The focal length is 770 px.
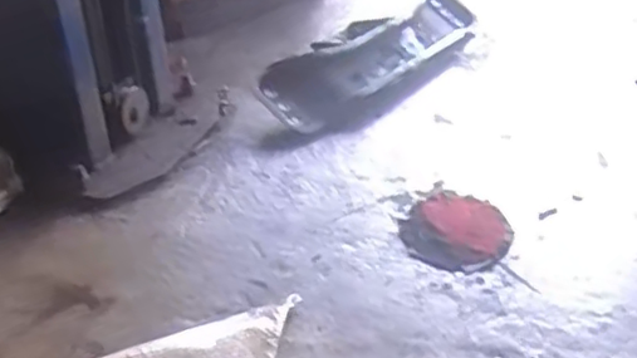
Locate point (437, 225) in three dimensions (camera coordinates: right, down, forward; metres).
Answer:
(0.196, 0.076, 1.259)

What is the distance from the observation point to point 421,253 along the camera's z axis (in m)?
1.210

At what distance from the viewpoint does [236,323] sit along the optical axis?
1.048 meters

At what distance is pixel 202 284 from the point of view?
3.703 ft

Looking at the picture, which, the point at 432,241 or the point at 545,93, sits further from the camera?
the point at 545,93

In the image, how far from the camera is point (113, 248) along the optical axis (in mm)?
1147

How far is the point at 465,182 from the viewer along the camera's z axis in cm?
137.7

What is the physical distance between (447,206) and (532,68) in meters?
0.600

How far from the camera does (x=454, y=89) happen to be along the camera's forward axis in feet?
5.438

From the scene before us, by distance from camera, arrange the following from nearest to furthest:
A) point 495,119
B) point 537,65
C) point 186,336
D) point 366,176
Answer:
point 186,336
point 366,176
point 495,119
point 537,65

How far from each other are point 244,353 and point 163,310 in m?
0.145

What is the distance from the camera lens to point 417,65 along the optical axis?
1.712 m

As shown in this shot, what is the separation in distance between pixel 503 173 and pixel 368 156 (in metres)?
0.250

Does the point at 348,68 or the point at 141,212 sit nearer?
the point at 141,212

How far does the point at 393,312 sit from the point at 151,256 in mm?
354

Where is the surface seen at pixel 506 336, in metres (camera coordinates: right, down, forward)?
(0.261, 0.217, 1.058)

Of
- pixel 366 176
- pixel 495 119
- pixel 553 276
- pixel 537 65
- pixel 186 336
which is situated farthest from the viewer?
pixel 537 65

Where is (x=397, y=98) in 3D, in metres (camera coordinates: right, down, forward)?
(0.167, -0.170, 1.622)

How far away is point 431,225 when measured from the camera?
1.253 meters

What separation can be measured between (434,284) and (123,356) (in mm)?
444

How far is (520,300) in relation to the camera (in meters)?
1.113

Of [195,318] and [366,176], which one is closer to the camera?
[195,318]

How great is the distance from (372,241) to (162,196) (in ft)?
1.105
